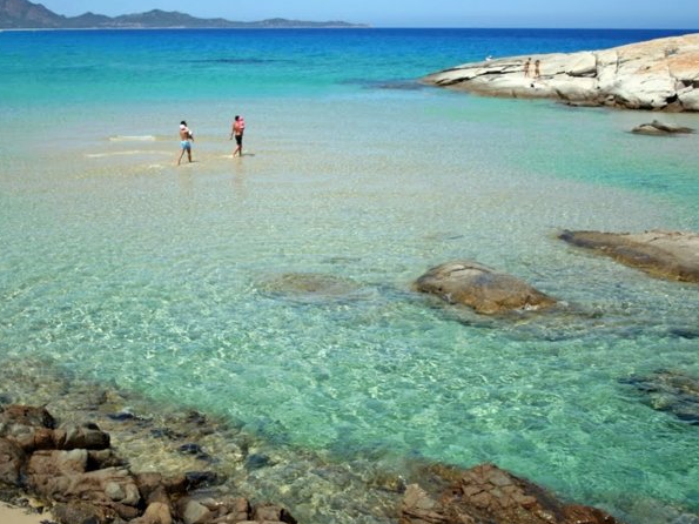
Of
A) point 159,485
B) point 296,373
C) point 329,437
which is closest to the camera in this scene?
point 159,485

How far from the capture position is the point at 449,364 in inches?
435

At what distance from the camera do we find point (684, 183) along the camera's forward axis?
79.0ft

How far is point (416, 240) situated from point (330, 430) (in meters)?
8.40

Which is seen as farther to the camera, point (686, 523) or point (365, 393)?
point (365, 393)

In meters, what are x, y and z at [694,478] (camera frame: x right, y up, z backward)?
(3.59, -2.25, -8.47)

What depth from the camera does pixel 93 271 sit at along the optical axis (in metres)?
14.5

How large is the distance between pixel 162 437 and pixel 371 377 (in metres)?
2.95

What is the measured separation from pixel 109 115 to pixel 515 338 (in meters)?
31.2

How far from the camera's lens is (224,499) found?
7.50 m

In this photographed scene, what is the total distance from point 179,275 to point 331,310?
3.25 m

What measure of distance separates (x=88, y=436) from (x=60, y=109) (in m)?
35.7

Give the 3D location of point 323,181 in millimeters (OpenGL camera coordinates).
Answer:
(-757, 2350, -23315)

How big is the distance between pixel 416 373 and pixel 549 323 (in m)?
2.78

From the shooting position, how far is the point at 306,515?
7633 millimetres

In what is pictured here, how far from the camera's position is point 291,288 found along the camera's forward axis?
547 inches

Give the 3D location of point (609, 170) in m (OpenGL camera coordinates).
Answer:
(8.39, 2.95, -26.10)

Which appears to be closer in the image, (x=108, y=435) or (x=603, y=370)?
(x=108, y=435)

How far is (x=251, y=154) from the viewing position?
27935 millimetres

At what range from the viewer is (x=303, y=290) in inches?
542

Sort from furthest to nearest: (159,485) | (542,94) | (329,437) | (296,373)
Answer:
1. (542,94)
2. (296,373)
3. (329,437)
4. (159,485)

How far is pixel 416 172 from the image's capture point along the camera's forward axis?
2522 cm

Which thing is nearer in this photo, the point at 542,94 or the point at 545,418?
the point at 545,418
